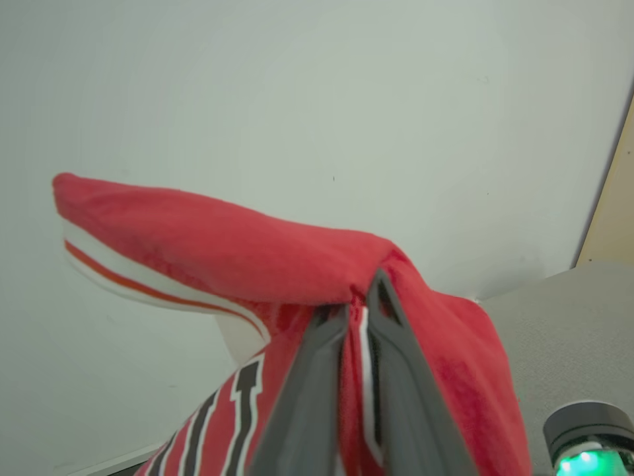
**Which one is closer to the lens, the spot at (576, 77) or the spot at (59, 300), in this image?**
The spot at (59, 300)

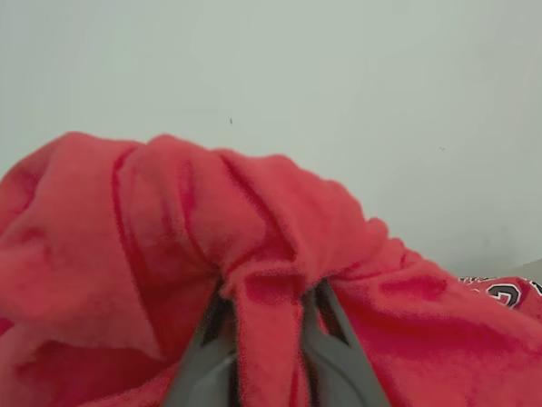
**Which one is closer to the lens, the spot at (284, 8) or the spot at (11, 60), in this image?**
The spot at (11, 60)

